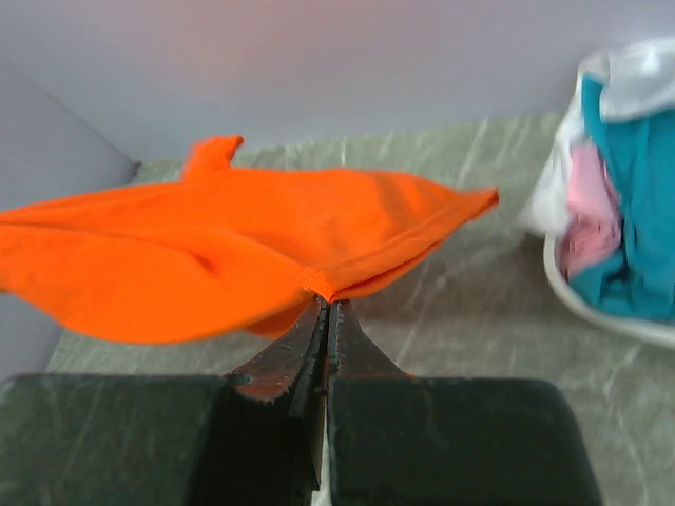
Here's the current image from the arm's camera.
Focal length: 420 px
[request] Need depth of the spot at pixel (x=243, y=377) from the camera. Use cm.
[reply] 7.4 cm
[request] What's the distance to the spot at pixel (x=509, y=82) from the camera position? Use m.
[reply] 0.569 m
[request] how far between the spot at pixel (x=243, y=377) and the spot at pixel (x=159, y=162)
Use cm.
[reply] 98.6 cm
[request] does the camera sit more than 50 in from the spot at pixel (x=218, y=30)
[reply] no
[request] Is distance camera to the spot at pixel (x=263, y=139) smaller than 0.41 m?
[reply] no
